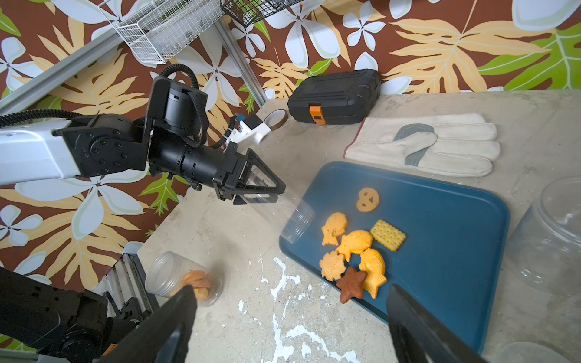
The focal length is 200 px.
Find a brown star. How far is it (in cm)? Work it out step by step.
Location: (349, 282)
Endpoints: (336, 283), (362, 287)
Size in pixels = √((362 - 336)² + (287 - 283)²) = 26 px
Real size ≈ 4.0 cm
Depth = focal length × real size / size in pixels = 200 × 4.0 / 26 = 30.8 cm
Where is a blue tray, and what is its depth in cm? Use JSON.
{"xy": [452, 220], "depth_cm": 30.1}
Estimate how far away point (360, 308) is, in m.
0.294
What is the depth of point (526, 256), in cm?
24.6
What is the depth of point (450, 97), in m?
0.441
